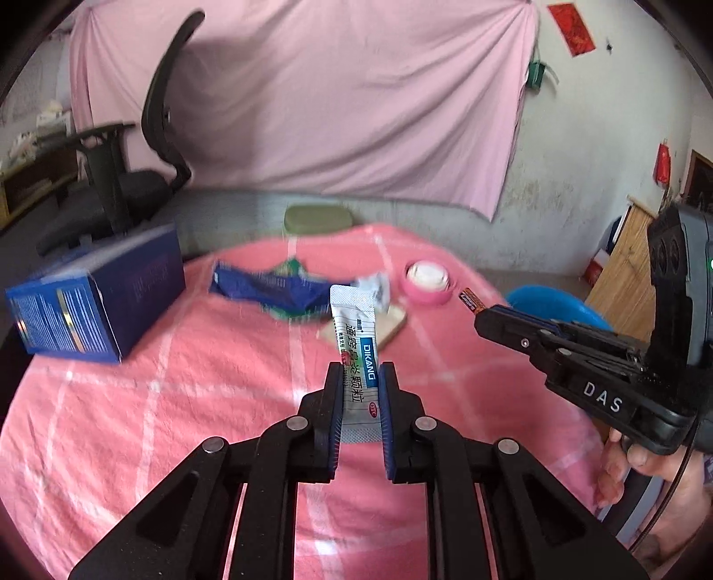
Q1. Give me the range from the camera to the pink checked cloth located at (187, 402). I need it in inches. Spell it out. If something is missing from the image, reply "missing".
A1. five inches

Q2. whats closer to the camera the spot at (508, 382) or the spot at (395, 389)
A2. the spot at (395, 389)

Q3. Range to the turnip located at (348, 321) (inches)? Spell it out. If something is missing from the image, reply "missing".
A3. missing

